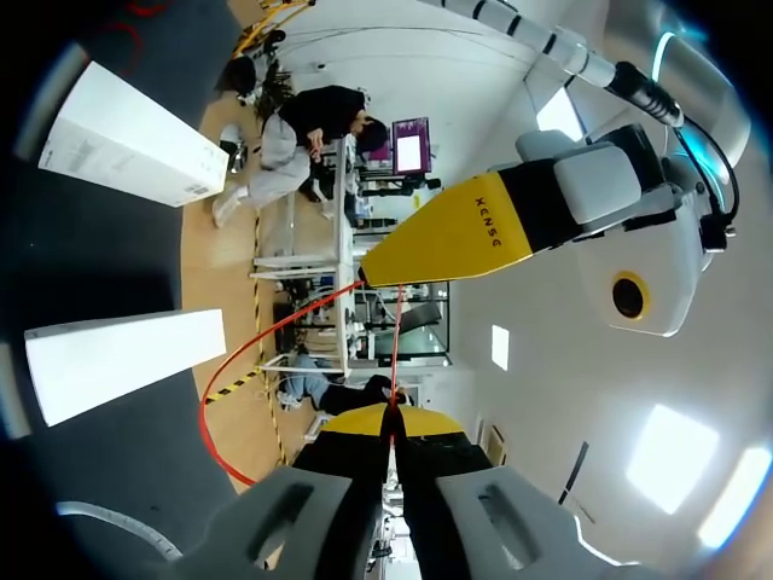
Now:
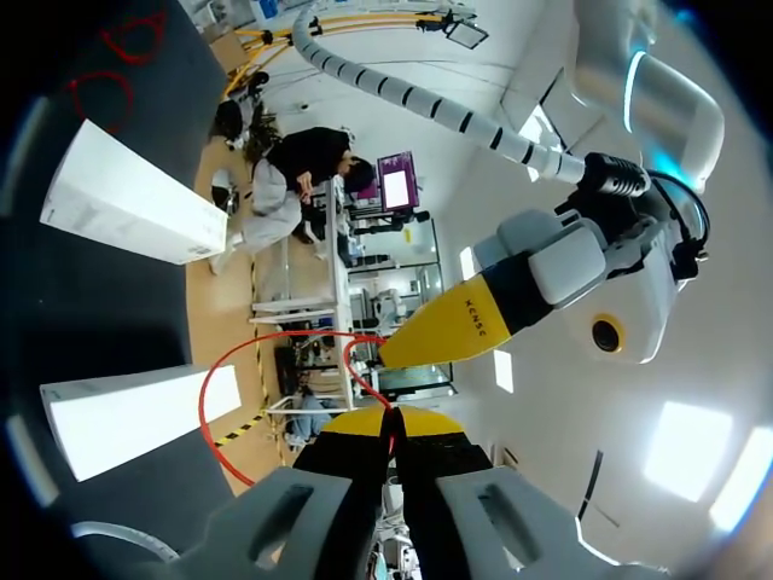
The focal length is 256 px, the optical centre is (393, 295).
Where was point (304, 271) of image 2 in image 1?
[310, 229]
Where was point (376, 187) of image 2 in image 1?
[388, 150]
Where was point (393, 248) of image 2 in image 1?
[401, 213]
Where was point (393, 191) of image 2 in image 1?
[405, 155]
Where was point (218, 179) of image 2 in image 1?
[227, 134]
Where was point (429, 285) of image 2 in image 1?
hidden
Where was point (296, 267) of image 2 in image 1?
[301, 225]
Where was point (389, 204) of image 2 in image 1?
[401, 168]
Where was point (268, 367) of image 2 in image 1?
[266, 323]
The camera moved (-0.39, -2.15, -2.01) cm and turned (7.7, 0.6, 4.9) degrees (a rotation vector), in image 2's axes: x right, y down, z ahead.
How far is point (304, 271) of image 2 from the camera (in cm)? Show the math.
In image 1: (310, 229)
Lens distortion: small
Without the rotation = (310, 229) rotated by (-7.7, -0.6, -4.9) degrees = (305, 272)
Shift in x = 305 - 304 = 1 px, too small to triangulate
Depth: about 331.0 cm
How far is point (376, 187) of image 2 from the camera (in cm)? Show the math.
In image 1: (388, 150)
Lens distortion: too large to triangulate
Depth: about 235.0 cm
